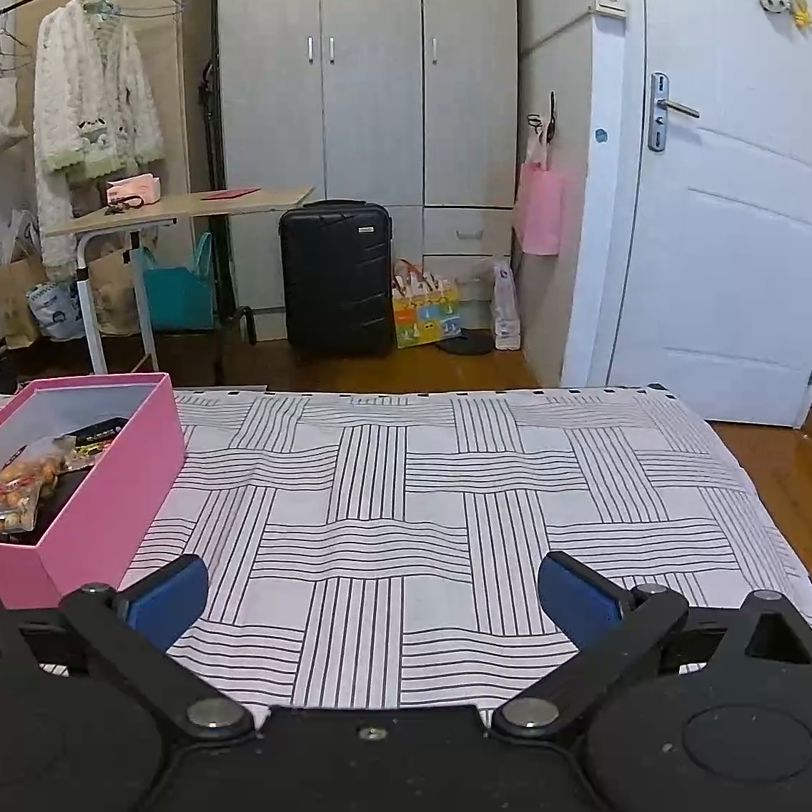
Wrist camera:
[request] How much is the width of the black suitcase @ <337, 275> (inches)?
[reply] Approximately 14.5 in.
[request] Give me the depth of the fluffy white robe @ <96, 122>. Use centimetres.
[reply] Close to 130.1 cm.
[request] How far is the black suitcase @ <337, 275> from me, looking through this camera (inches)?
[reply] About 67.6 in from the camera.
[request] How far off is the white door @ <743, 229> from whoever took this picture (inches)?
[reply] Looks like 46.6 in.
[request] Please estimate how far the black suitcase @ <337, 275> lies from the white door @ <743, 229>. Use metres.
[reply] 1.311 m or so.
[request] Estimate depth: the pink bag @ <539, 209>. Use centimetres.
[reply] Maybe 142.5 cm.
